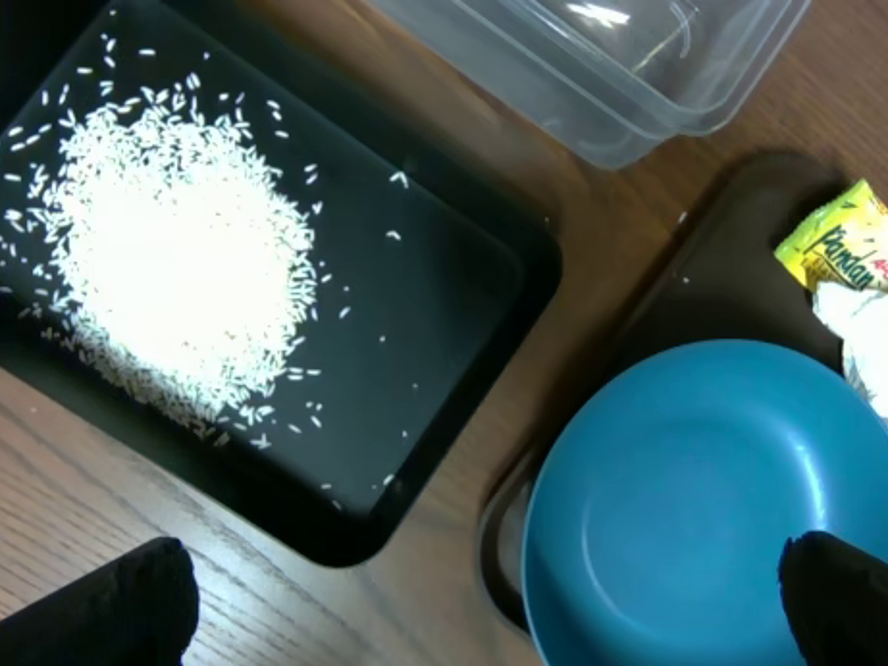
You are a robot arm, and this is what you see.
Query: in this photo, which way does the dark blue plate @ x=725, y=453 have to slide to end up at the black tray @ x=447, y=289: right or left?
Result: left
Query: Using the black tray @ x=447, y=289 as the anchor, which vertical direction in the image is the dark blue plate @ x=725, y=453? Answer up or down.
Result: down
Query: Will the fingertips go beyond the black tray @ x=447, y=289 if the gripper is pushed forward 50 cm?
Result: yes
